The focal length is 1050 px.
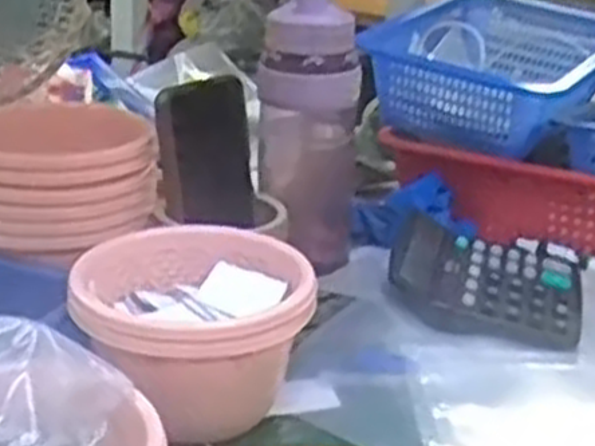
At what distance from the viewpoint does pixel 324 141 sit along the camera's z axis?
837mm

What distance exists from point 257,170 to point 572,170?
10.77 inches

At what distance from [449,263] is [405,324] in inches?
3.31

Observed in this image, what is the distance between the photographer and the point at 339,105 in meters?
0.805

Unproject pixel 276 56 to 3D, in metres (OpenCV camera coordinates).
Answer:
(-0.016, -0.128, 0.801)

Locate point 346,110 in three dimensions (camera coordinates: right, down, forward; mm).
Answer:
(38, -87, 807)

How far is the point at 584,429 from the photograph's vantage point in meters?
0.690

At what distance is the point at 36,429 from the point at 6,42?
0.475m

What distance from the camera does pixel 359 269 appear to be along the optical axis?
2.673 ft

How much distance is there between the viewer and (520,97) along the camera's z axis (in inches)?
34.18

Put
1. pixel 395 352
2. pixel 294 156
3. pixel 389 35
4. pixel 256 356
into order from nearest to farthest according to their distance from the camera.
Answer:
pixel 256 356, pixel 395 352, pixel 294 156, pixel 389 35

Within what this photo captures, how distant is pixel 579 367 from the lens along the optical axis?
2.462ft

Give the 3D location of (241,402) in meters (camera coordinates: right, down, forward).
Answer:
(-0.034, 0.109, 0.644)

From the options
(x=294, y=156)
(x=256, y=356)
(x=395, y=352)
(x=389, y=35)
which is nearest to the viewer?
(x=256, y=356)

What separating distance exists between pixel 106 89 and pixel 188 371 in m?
0.509

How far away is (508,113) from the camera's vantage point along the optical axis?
88.5 cm

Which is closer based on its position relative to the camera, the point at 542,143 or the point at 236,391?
the point at 236,391

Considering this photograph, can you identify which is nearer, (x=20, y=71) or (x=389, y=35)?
(x=20, y=71)

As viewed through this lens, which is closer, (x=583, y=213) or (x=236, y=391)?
(x=236, y=391)

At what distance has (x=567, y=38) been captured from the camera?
107.6cm

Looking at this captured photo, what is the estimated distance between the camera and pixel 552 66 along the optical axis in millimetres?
1109

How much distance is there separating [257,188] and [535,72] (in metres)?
0.426

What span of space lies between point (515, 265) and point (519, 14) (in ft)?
1.136
